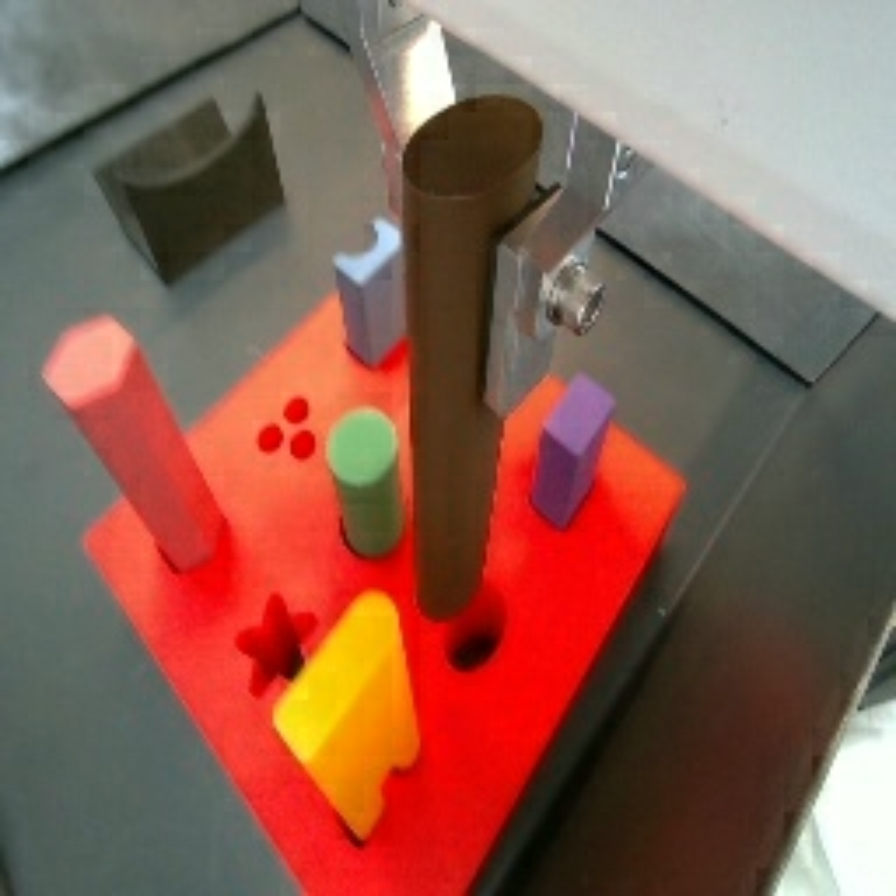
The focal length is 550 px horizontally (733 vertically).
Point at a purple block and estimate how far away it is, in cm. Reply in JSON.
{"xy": [572, 449], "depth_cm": 24.2}
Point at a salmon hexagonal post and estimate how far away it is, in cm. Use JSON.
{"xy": [134, 442], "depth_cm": 21.9}
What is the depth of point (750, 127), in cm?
6.9
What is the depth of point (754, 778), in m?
0.157
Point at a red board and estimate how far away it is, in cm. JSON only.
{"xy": [211, 624], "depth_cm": 26.4}
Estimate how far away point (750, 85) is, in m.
0.067
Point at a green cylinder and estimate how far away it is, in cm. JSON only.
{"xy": [369, 484], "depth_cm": 23.9}
